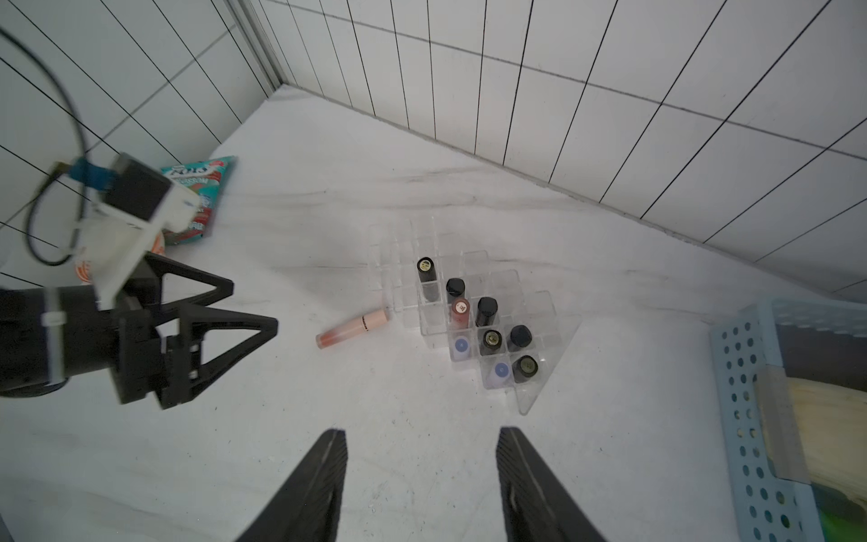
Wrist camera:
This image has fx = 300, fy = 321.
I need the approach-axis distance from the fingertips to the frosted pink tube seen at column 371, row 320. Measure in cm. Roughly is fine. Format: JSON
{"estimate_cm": 26}
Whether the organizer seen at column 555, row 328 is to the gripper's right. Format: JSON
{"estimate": true}
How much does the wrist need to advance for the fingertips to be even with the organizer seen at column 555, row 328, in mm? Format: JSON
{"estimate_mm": 237}
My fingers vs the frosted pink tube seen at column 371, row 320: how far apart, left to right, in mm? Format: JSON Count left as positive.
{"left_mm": 65}
